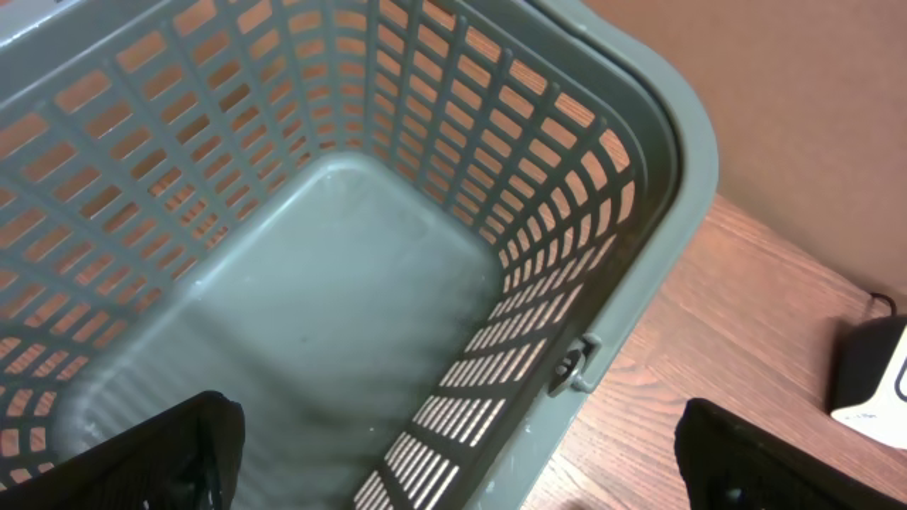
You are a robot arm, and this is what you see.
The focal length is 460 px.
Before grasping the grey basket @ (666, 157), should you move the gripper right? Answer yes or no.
yes
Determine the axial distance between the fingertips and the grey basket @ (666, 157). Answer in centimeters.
15.8 cm
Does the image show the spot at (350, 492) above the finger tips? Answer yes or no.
no
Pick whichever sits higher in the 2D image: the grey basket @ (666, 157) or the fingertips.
the grey basket @ (666, 157)
